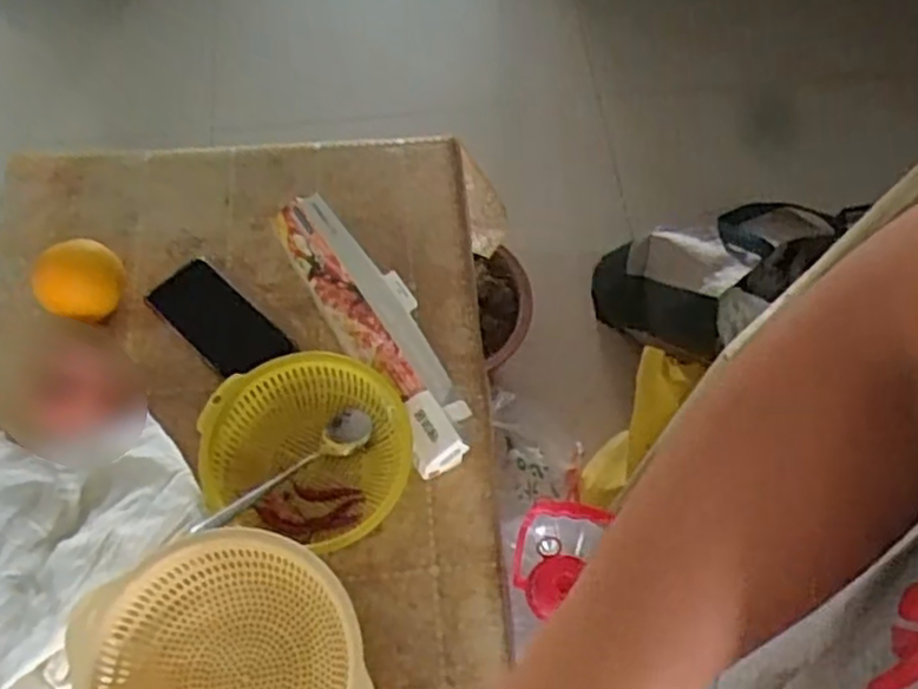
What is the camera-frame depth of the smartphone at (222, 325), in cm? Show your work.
Edge pixels: (171, 274), (262, 364)
Actual size parallel to the image plane: about 13.3 cm
Apparent size = sqrt((262 - 171)^2 + (364 - 274)^2) = 128 px
Focal length: about 790 px
Depth = focal length * actual size / apparent size = 790 * 13.3 / 128 = 82.1 cm
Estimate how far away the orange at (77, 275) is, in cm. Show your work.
Edge pixels: (30, 280), (125, 280)
Actual size parallel to the image plane: about 9.5 cm
Apparent size = 125 - 30 = 95 px
Depth = focal length * actual size / apparent size = 790 * 9.5 / 95 = 79.0 cm
